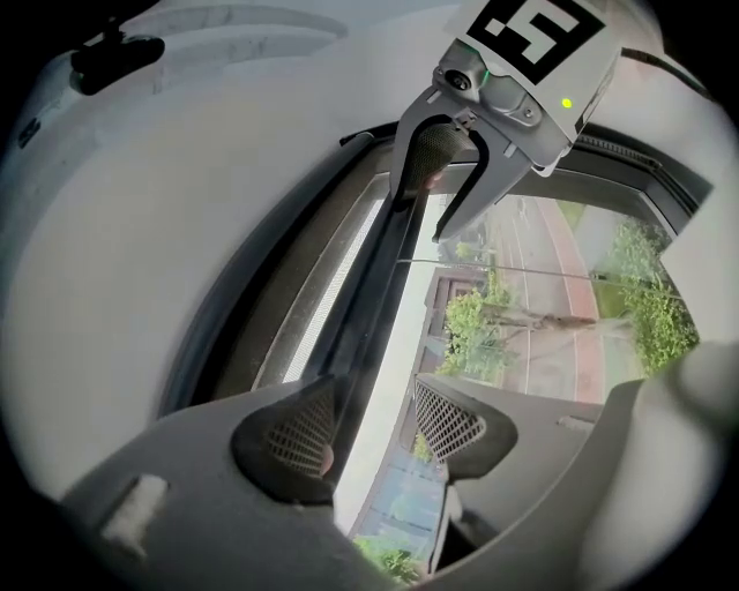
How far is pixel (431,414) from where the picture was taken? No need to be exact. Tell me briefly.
Roughly 0.09 m from the viewpoint.

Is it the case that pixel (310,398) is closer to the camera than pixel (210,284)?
Yes.

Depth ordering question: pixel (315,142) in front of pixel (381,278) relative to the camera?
No.

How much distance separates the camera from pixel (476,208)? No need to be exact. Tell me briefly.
Close to 0.10 m.

